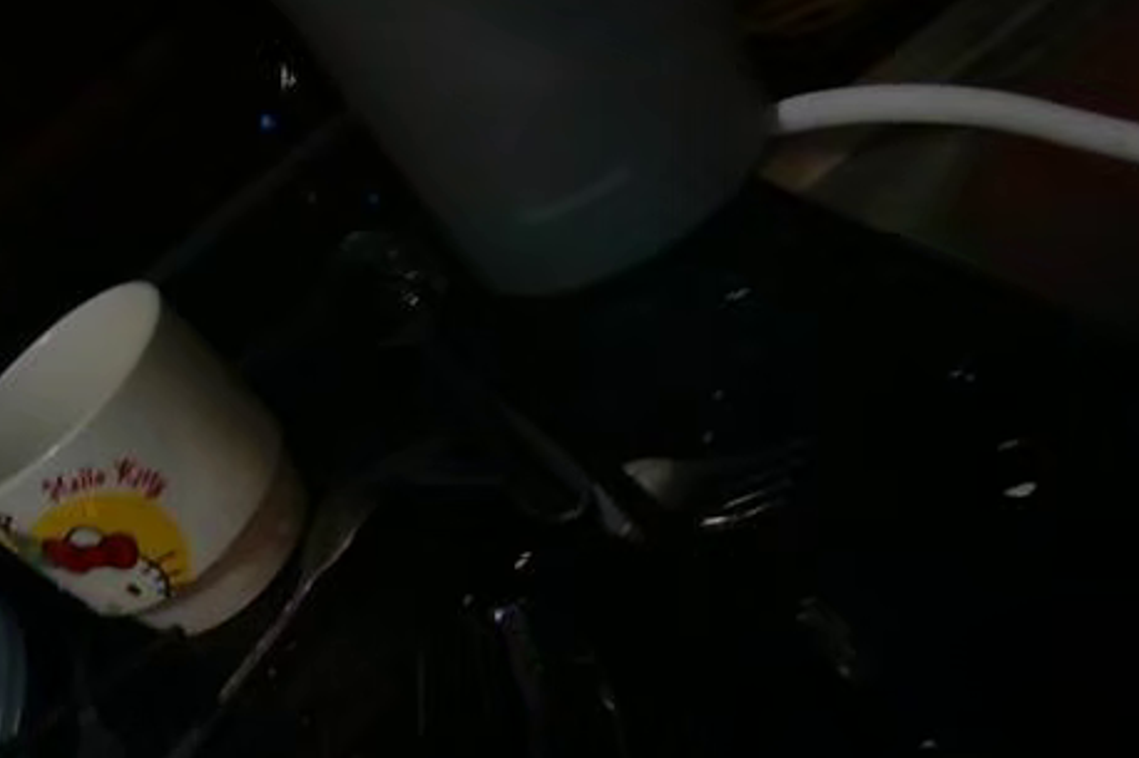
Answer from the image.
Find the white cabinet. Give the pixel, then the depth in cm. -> Not in frame
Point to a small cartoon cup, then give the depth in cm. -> (105, 465), 27.1 cm
